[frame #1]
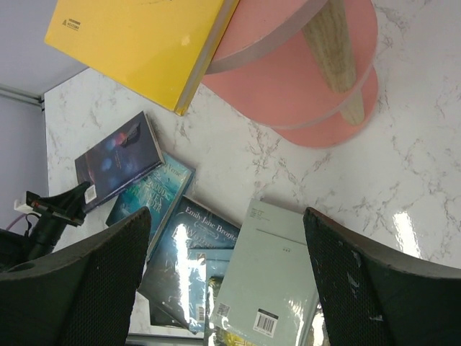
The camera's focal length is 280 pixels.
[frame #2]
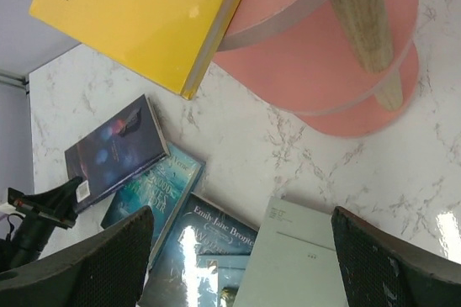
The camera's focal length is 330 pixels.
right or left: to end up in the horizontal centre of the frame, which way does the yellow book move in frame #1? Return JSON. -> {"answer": "right"}
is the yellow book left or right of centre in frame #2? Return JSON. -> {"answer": "left"}
